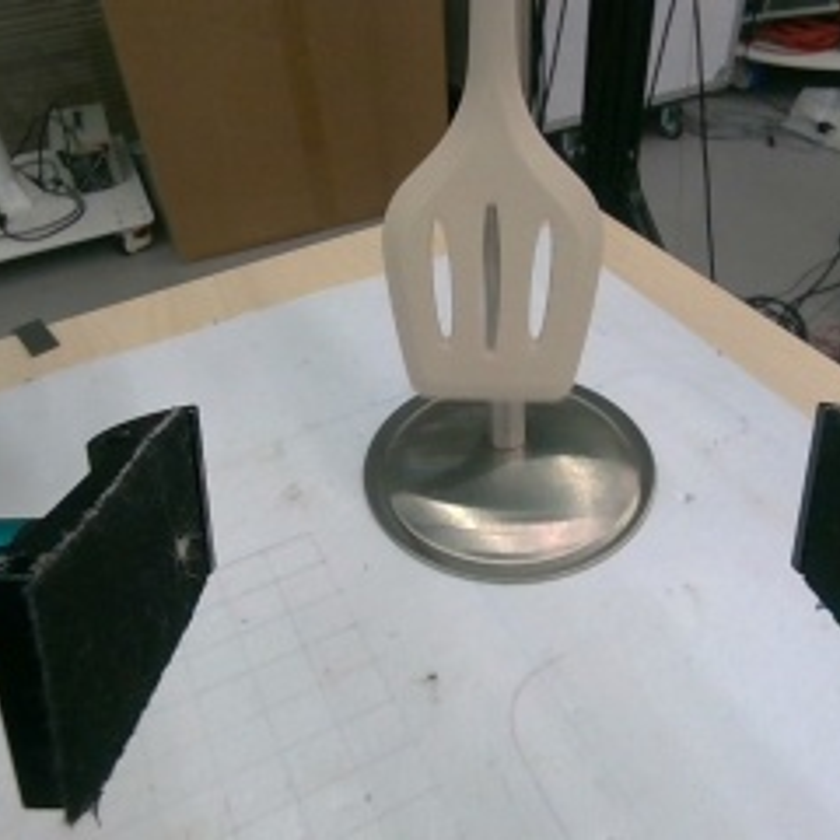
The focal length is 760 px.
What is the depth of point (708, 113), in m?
2.44
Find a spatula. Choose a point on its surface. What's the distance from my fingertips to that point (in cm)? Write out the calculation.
Where the fingertips would meet: at (483, 463), depth ≈ 11.2 cm
Spatula: at (491, 190), depth ≈ 27.6 cm
Forward = object depth − fingertip depth = 27.6 − 11.2 = 16.4 cm
Right of the fingertips ≈ 1.6 cm
Down from the fingertips ≈ -8.9 cm
Straight-line distance = √(forward² + right² + down²) = √(16.4² + 1.6² + (-8.9)²) = 18.7 cm
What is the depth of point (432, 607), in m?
0.33
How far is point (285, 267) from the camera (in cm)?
59.3
